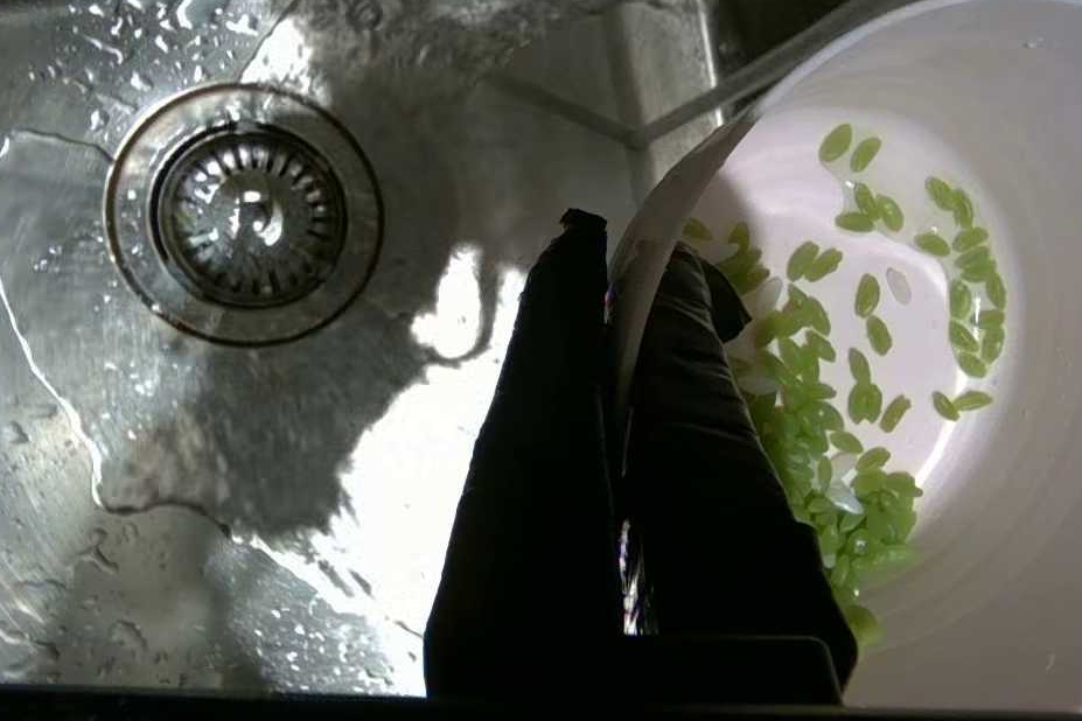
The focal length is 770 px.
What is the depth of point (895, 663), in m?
0.157
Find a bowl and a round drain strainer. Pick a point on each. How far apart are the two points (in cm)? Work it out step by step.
Bowl: at (1027, 95), depth ≈ 13.9 cm
Round drain strainer: at (244, 200), depth ≈ 32.5 cm
Gap in the image plane ≈ 21.4 cm
Depth gap = 32.5 - 13.9 = 18.6 cm
Total distance = √(gap in the image plane² + depth gap²) = √(21.4² + 18.6²) = 28.4 cm
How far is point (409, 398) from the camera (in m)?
0.354
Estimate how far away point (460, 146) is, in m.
0.342
